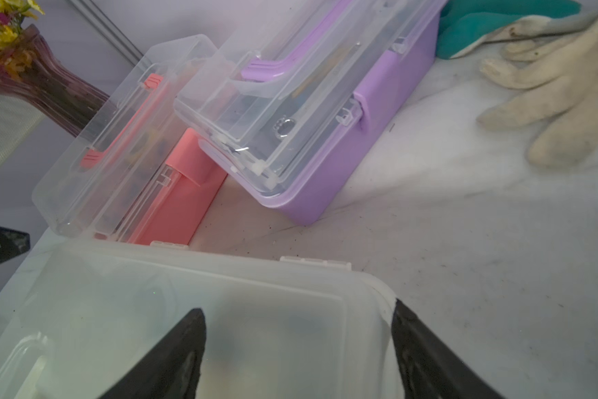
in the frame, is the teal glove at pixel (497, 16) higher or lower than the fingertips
higher

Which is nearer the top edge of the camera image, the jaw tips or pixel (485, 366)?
the jaw tips

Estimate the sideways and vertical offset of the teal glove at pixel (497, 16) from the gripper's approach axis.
20.4 centimetres right, 13.1 centimetres up

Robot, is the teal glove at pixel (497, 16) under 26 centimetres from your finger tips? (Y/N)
N

